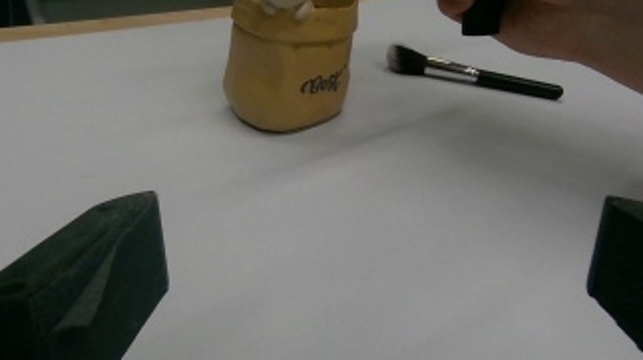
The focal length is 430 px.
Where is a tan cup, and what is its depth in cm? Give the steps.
Position in the image: (287, 74)
Endpoints: (231, 48), (348, 63)
Size in the image = √((348 − 231)² + (63 − 48)²) = 118 px
Real size ≈ 7.3 cm
Depth = focal length × real size / size in the image = 430 × 7.3 / 118 = 26.6 cm
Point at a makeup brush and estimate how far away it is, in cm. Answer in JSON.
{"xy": [407, 62], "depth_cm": 37.3}
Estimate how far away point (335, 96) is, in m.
0.286
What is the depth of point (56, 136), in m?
0.251
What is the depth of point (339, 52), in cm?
26.9
